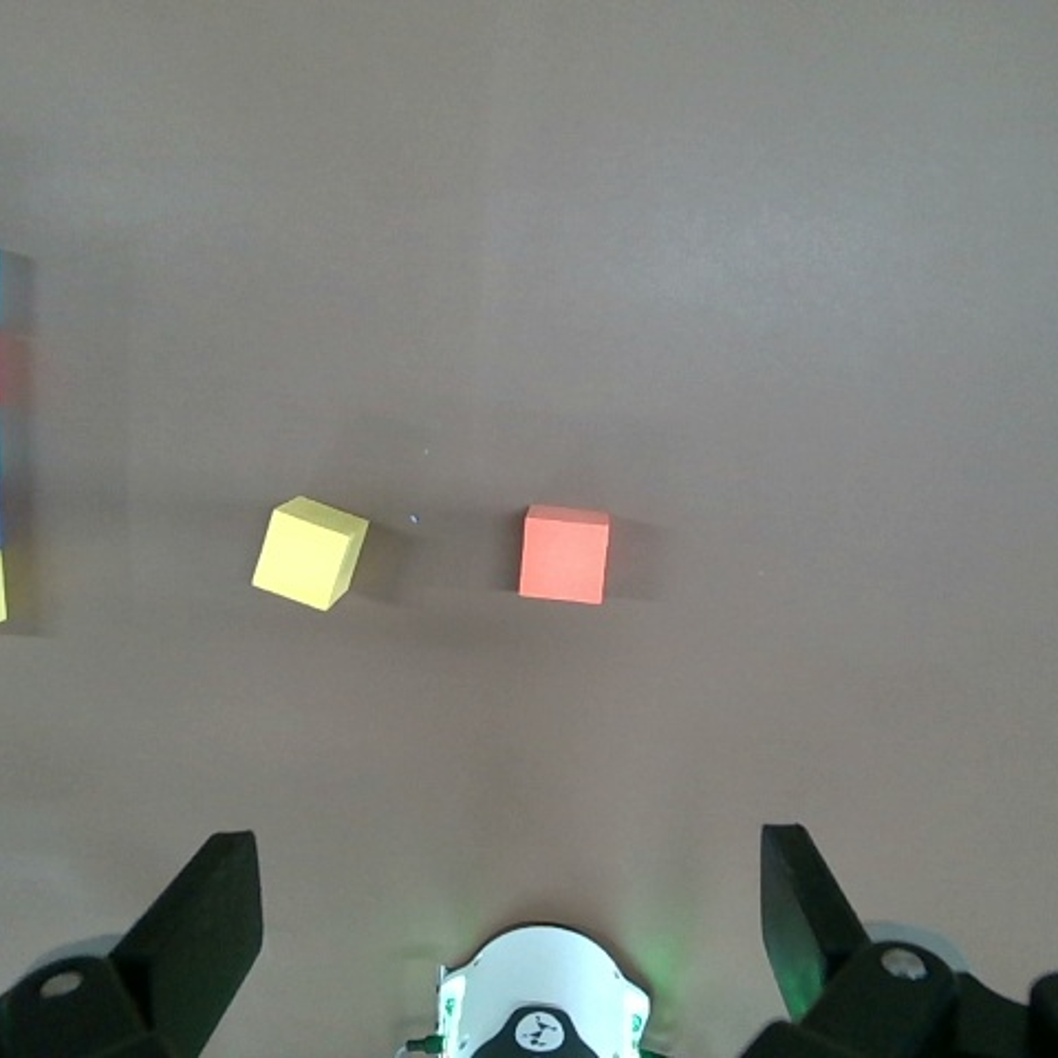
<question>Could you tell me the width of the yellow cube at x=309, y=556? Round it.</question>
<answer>About 0.07 metres.</answer>
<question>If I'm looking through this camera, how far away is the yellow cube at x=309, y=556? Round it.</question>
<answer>About 0.63 metres.</answer>
